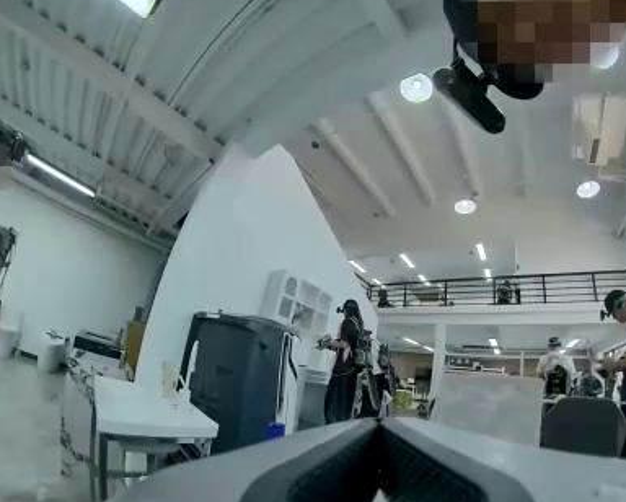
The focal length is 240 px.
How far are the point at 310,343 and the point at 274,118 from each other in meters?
2.69

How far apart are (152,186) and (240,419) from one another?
3643mm

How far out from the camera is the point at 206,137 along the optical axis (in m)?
2.38

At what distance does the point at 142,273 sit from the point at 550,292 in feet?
27.85

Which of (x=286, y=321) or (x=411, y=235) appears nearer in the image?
(x=286, y=321)

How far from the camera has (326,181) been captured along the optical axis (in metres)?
7.68

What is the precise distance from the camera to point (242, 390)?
1.24 meters

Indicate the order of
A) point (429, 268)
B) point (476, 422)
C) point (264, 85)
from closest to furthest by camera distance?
point (476, 422) → point (264, 85) → point (429, 268)

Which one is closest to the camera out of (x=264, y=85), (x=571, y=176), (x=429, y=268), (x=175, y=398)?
(x=175, y=398)

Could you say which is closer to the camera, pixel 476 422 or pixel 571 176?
pixel 476 422

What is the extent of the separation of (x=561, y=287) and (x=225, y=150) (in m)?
6.64

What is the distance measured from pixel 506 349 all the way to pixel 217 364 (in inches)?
288.90

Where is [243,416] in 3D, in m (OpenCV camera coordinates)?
(-0.423, 0.888, 1.182)

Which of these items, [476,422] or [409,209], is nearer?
[476,422]

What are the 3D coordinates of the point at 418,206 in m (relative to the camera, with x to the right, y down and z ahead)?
(3.240, -1.499, 7.277)

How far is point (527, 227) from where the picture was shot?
480.4 cm

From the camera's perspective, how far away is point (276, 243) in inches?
132.45

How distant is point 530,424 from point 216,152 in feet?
9.91

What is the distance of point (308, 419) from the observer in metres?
2.79

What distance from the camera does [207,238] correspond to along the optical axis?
184.6 centimetres

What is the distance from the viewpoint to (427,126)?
5009mm

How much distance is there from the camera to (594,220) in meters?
3.53

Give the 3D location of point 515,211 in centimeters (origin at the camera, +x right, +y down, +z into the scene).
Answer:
(517.8, -126.7, 508.3)
